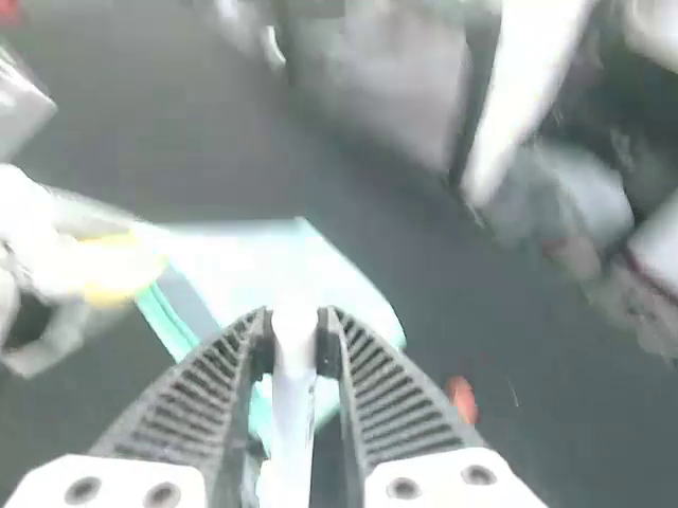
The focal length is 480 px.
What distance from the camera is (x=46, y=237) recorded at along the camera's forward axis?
8.02 inches

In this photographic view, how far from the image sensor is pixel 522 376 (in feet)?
1.325

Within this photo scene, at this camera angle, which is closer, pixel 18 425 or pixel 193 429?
pixel 193 429

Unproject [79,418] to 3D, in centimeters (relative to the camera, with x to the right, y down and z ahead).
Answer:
(-16.3, 11.0, 31.2)

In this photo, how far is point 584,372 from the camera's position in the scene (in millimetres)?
420

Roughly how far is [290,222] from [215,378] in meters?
0.374

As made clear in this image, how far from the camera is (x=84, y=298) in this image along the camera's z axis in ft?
0.709

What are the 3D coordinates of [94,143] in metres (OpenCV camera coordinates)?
(-0.243, -0.107, 0.493)

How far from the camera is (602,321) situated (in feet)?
1.523

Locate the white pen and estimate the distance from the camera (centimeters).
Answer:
(293,397), 13.2 centimeters

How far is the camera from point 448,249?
489 millimetres

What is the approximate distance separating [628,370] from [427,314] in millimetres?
187

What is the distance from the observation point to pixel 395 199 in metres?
0.526

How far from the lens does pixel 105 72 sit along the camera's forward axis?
578mm

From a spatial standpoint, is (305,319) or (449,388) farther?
(449,388)

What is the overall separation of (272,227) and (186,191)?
0.305ft

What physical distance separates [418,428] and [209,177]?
44.3cm

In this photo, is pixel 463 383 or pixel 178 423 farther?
pixel 463 383
